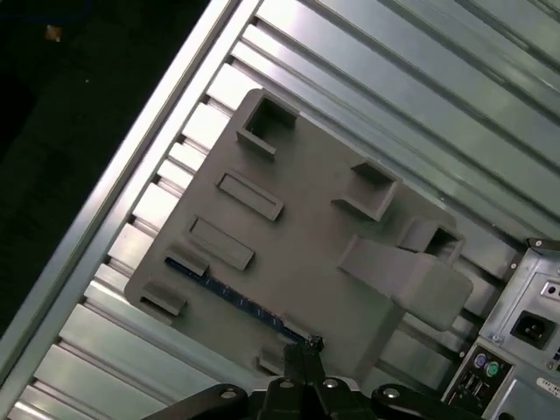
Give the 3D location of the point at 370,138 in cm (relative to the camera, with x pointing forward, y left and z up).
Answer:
(30.3, -8.0, 6.7)

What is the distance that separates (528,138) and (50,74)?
122.1 centimetres

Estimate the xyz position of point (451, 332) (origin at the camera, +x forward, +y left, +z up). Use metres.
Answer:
(0.316, -0.159, -0.109)

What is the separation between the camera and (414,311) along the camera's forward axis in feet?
0.53

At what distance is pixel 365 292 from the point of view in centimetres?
30.1

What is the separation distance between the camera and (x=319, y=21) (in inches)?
11.71

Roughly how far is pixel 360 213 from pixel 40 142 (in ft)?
3.67

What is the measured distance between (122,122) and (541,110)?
1.05 meters

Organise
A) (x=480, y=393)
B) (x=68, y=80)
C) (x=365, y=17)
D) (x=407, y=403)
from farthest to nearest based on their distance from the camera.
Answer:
(x=68, y=80) → (x=365, y=17) → (x=480, y=393) → (x=407, y=403)

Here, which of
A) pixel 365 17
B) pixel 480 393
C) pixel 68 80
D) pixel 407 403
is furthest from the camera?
pixel 68 80

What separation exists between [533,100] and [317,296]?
0.27 m

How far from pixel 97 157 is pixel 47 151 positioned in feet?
0.49

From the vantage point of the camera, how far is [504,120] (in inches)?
12.26

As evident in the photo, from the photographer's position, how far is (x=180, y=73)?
0.946ft

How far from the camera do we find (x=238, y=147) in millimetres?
289

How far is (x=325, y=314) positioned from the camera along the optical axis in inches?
11.75

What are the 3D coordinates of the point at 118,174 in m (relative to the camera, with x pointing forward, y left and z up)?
(0.287, 0.133, 0.033)

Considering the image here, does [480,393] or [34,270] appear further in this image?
[34,270]

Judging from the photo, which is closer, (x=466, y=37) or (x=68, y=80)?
(x=466, y=37)

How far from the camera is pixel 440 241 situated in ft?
0.94

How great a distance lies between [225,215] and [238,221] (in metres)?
0.01

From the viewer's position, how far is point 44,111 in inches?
40.85
